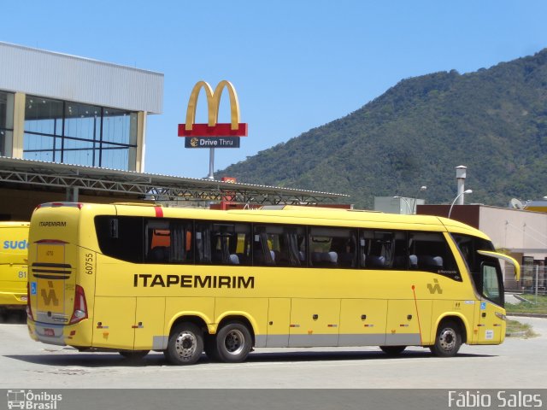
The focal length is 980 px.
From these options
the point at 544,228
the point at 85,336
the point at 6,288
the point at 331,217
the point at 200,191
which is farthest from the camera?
the point at 544,228

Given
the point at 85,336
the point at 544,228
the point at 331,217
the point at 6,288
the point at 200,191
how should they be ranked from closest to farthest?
the point at 85,336, the point at 331,217, the point at 6,288, the point at 200,191, the point at 544,228

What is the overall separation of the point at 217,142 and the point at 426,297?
4004cm

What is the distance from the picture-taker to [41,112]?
43.1 metres

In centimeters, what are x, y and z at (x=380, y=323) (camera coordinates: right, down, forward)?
(233, 257, 2116)

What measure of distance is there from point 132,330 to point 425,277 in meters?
7.25

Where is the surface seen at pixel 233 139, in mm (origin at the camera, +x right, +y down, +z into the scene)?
(-2452, -4033, 60188)

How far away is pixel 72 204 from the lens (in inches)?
699

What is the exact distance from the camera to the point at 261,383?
15445 mm

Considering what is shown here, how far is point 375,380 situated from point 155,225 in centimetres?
504

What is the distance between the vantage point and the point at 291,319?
19.9 m

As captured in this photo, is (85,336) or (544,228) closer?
(85,336)

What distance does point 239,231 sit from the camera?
763 inches

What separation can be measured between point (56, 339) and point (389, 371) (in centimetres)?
617

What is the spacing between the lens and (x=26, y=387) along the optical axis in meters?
13.7

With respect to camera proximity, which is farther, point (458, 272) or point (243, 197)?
point (243, 197)

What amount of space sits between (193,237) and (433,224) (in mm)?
6252

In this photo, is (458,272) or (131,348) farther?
(458,272)

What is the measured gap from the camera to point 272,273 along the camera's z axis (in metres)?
19.7

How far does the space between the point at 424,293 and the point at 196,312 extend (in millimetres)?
5791

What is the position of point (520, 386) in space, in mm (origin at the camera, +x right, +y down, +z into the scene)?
(4081, 2996, 16094)

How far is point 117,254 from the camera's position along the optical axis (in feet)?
58.2

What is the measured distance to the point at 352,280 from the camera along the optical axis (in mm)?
20750
